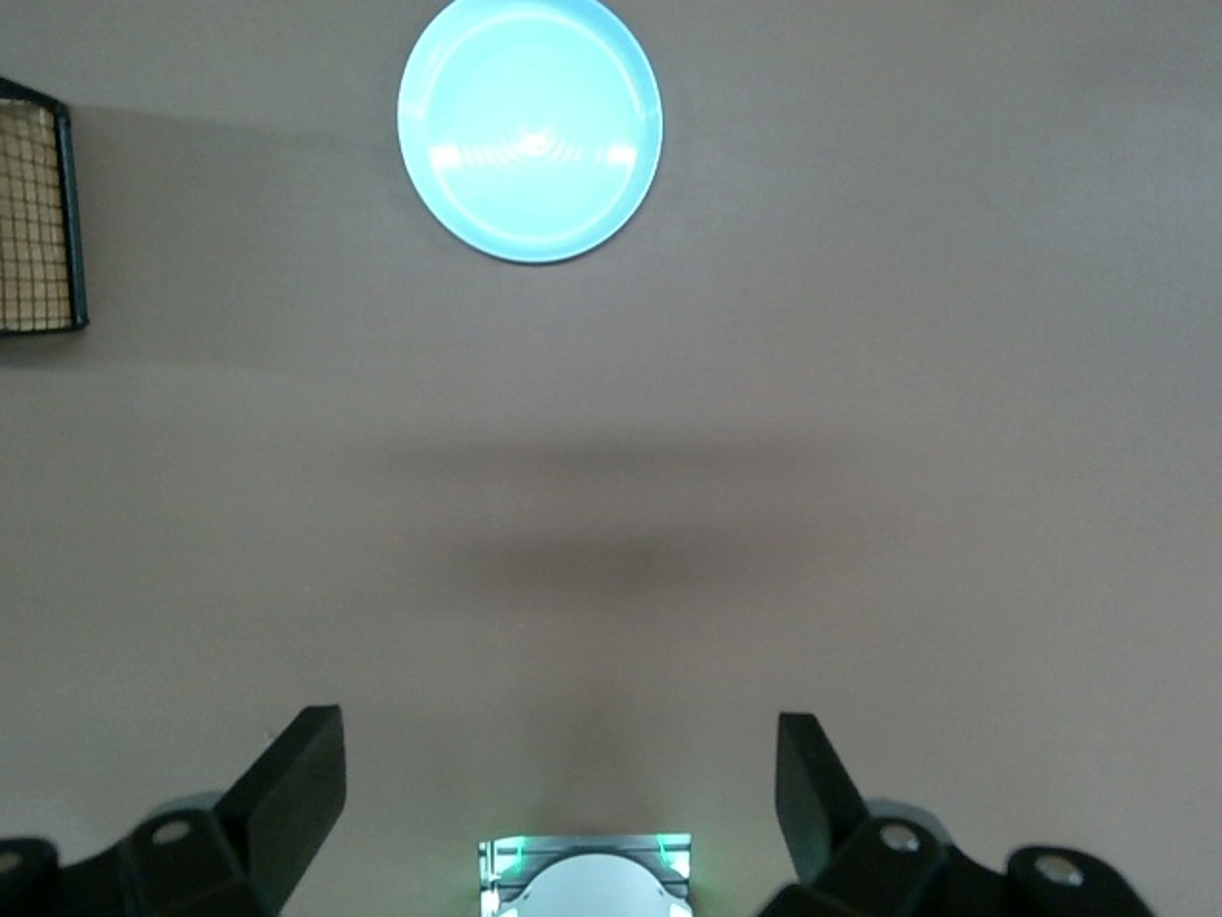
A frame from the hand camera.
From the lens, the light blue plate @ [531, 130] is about 53 cm away.
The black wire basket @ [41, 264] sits 50 cm from the camera.
